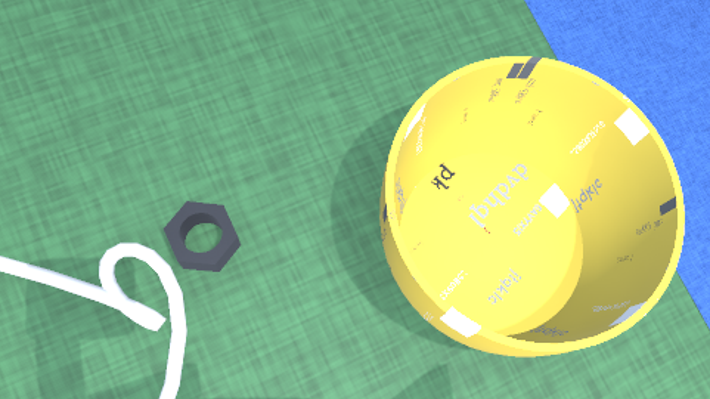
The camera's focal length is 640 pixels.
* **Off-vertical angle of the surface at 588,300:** 19 deg
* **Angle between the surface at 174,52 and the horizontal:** 0 deg
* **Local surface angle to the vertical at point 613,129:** 2 deg
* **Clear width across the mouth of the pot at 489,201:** 0.108 m
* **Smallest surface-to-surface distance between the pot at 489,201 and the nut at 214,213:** 0.059 m
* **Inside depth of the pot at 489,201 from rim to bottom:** 0.061 m
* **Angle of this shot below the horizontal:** 70 deg
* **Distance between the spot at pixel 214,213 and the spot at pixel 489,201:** 0.122 m
